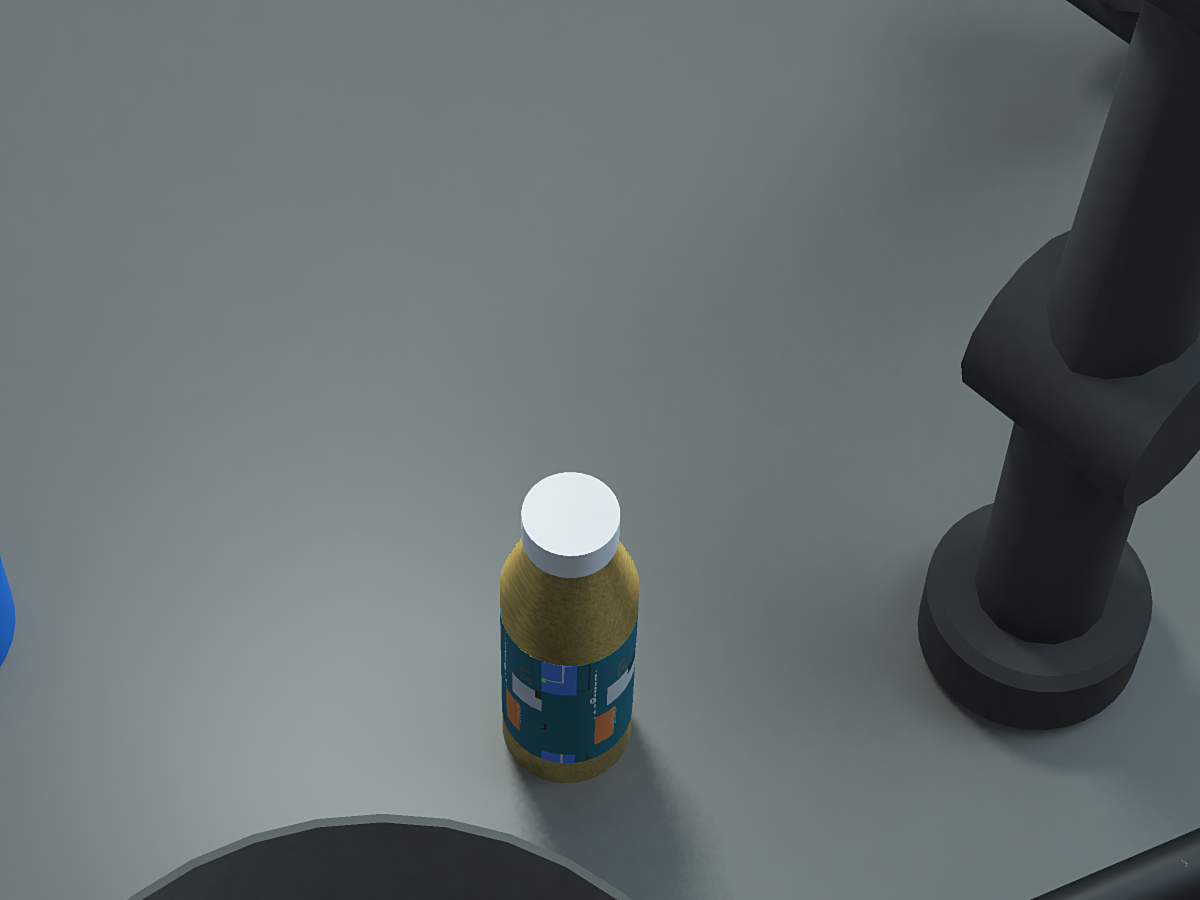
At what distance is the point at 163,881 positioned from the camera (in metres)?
0.897

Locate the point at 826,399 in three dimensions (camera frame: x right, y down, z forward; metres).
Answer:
(0.084, -0.019, 1.058)

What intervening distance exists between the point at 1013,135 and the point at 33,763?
0.454 m

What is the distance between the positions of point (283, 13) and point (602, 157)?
0.488 ft

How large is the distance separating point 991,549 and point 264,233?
12.65 inches

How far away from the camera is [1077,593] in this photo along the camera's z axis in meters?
0.935

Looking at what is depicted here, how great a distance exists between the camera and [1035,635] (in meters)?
0.958

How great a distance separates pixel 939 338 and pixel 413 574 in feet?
0.725

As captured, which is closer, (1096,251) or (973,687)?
(1096,251)

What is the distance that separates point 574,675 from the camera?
906mm

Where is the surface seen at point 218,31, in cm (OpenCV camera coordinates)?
(-15.4, -16.9, 115.2)

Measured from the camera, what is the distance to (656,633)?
1.002 meters

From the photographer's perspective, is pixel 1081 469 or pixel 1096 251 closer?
pixel 1096 251

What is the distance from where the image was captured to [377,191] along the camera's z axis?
3.636 feet

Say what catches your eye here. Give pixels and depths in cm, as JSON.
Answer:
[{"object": "bottle", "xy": [568, 632], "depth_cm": 88.6}]

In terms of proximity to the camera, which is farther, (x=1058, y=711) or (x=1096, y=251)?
(x=1058, y=711)

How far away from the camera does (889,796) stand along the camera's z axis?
96.8 cm

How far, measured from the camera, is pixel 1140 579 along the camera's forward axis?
977 millimetres
